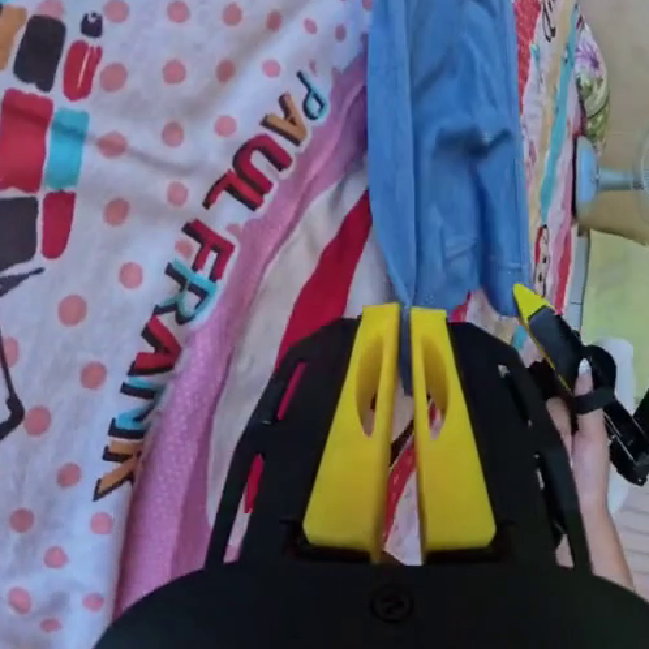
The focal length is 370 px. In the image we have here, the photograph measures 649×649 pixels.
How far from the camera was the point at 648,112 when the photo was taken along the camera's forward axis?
2.758 ft

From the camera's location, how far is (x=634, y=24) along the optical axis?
605mm

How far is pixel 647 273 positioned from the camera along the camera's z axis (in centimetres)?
137.9

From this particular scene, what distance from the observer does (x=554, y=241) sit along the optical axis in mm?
663

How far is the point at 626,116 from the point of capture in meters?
0.916
